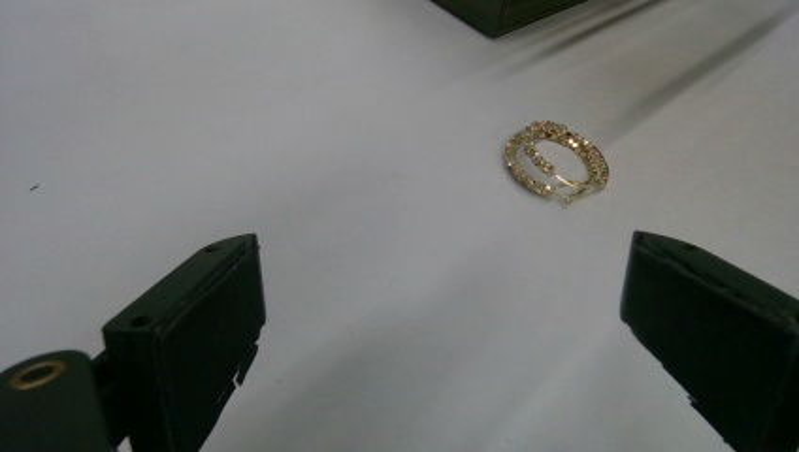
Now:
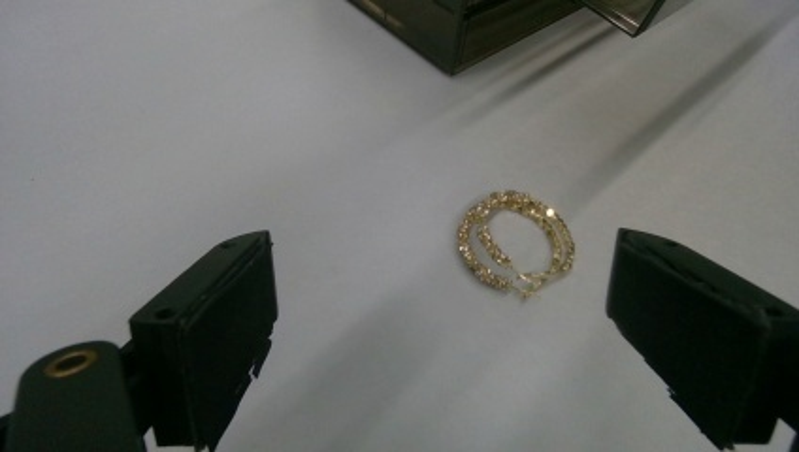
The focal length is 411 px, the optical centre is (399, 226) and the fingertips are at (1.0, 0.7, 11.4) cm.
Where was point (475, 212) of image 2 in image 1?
[519, 137]
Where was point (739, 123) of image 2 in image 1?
[754, 86]
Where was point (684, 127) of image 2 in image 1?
[704, 86]
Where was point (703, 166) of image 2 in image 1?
[723, 117]
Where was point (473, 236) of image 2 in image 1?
[520, 153]
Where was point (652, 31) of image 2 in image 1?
[674, 11]
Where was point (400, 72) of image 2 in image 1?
[447, 35]
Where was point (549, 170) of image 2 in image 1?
[583, 112]
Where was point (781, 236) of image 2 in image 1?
[796, 172]
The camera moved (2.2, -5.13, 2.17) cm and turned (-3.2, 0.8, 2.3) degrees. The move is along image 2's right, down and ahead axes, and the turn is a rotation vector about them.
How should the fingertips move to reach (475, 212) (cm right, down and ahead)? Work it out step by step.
Match in image 1: (519, 137)
Lens distortion: small
Corrected for the turn = (519, 137) rotated by (3.2, -0.8, -2.3) degrees = (510, 108)
Disparity in y = 108 - 212 = -104 px
Pixels from centre = 108 - 226 = -118 px
Depth = (focal length · move down - pixels from centre · move ahead) / disparity = (411 · (-5.13) - (-118) · 2.17) / (-104) = (-2108.43 - (-256.06)) / (-104) = -1852.37 / (-104) = 17.8 cm
Right of the camera = (x - centre x) · depth / focal length = (475 - 399) · 17.8 / 411 = 3.3 cm
Down from the camera = (y - centre y) · depth / focal length = (212 - 226) · 17.8 / 411 = -0.6 cm
From the fingertips = (right, down, depth) - fingertips = (3.3, -0.6, 17.8) - (1.0, 0.7, 11.4) = (2.3, -1.3, 6.4) cm
Between the fingers? no
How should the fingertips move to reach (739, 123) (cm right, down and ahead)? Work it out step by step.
Match in image 1: (754, 86)
Lens distortion: small
Corrected for the turn = (754, 86) rotated by (3.2, -0.8, -2.3) degrees = (745, 47)
Disparity in y = 47 - 123 = -76 px
Pixels from centre = 47 - 226 = -179 px
Depth = (focal length · move down - pixels from centre · move ahead) / disparity = (411 · (-5.13) - (-179) · 2.17) / (-76) = (-2108.43 - (-388.43)) / (-76) = -1720 / (-76) = 22.6 cm
Right of the camera ≈ 18.9 cm
Down from the camera ≈ -5.7 cm
From the fingertips = (right, down, depth) - fingertips = (18.9, -5.7, 22.6) - (1.0, 0.7, 11.4) = (17.9, -6.4, 11.2) cm
Between the fingers? no
